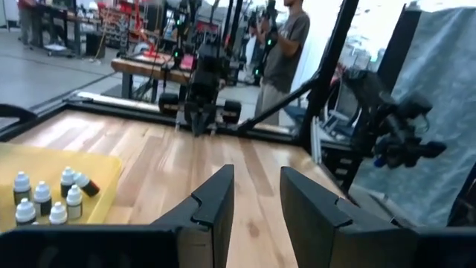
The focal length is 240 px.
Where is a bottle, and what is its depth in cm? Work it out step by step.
Location: (75, 197)
Opposite edges: (74, 184), (74, 218)
Size in pixels = 218 - 184 = 34 px
True size ≈ 4.5 cm
Depth = focal length × true size / size in pixels = 240 × 4.5 / 34 = 31.8 cm
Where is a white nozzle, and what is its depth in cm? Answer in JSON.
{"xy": [25, 214], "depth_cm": 28.2}
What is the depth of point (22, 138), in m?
0.47
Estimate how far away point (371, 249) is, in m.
0.04
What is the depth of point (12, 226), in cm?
29.1
